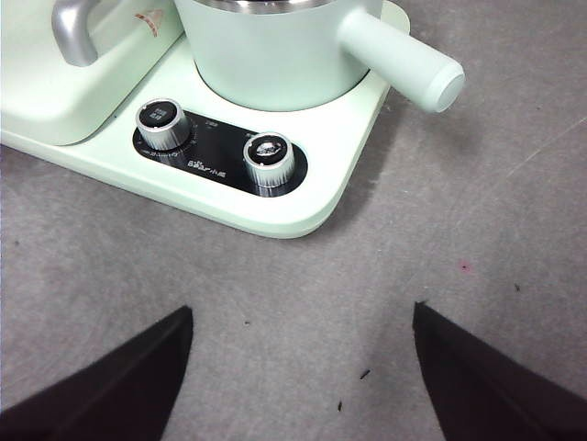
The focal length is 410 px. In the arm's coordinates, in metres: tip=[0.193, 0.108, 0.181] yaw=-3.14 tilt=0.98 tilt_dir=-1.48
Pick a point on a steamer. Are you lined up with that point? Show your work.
Steamer: at (265, 55)
Going straight down, the gripper lands at: (330, 418)
Error right in the picture ≈ -0.032 m
Error up in the picture ≈ 0.200 m
Picture right, in the arm's axes = (cos(yaw), sin(yaw)) = (cos(-3.14), sin(-3.14)) = (-1.000, -0.002)
Picture up, in the arm's axes = (-sin(yaw), cos(yaw)) = (0.002, -1.000)
Move = error right × picture right + error up × picture up = -0.032 × (-1.000, -0.002) + 0.200 × (0.002, -1.000) = (0.032, -0.200) m
New position = tip + move = (0.193, 0.108) + (0.032, -0.200) = (0.225, -0.092) m
Distance to move = √(0.032² + (-0.200)²) = 0.203 m
Lined up (within 0.02 m)? 0.203 ≥ 0.02, so no
